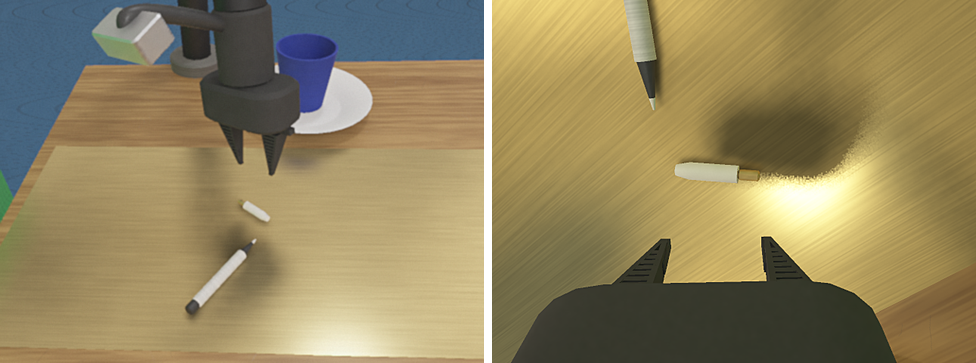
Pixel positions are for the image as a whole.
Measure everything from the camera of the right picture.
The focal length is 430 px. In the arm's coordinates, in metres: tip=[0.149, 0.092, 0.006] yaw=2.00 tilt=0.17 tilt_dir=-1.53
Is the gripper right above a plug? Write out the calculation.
Plug: at (715, 172)
Where the gripper would land: (734, 195)
Gap right in the picture ≈ -0.008 m
Gap up in the picture ≈ 0.016 m
Picture right, in the arm's axes = (cos(yaw), sin(yaw)) = (cos(2.00), sin(2.00)) = (-0.416, 0.909)
Picture up, in the arm's axes = (-sin(yaw), cos(yaw)) = (-0.909, -0.416)
Move = gap right × picture right + gap up × picture up = -0.008 × (-0.416, 0.909) + 0.016 × (-0.909, -0.416) = (-0.011, -0.014) m
Goal = tip + move = (0.149, 0.092) + (-0.011, -0.014) = (0.138, 0.078) m
Length of the move = √((-0.011)² + (-0.014)²) = 0.018 m
Lined up (within 0.02 m)? 0.018 < 0.02, so yes
